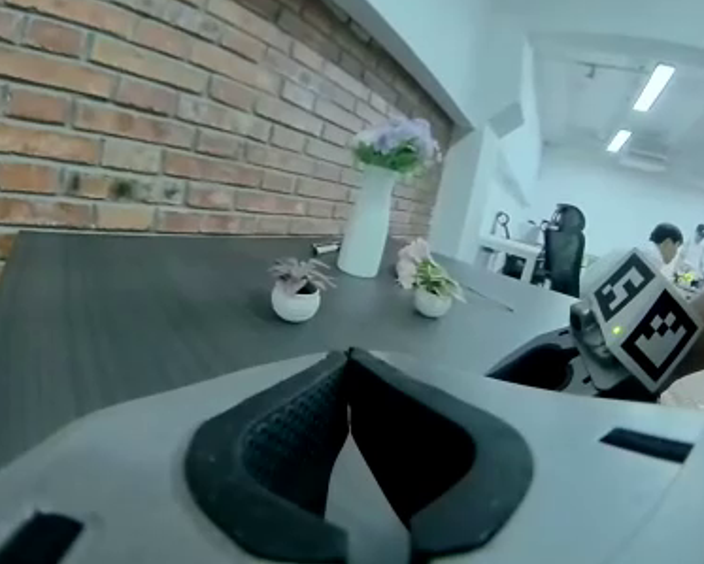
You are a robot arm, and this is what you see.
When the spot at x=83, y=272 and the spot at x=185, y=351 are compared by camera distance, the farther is the spot at x=83, y=272.
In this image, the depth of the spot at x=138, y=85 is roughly 35 centimetres.
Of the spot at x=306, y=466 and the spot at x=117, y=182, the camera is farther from the spot at x=117, y=182.
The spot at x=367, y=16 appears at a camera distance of 56 centimetres.
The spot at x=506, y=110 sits 127 centimetres from the camera.
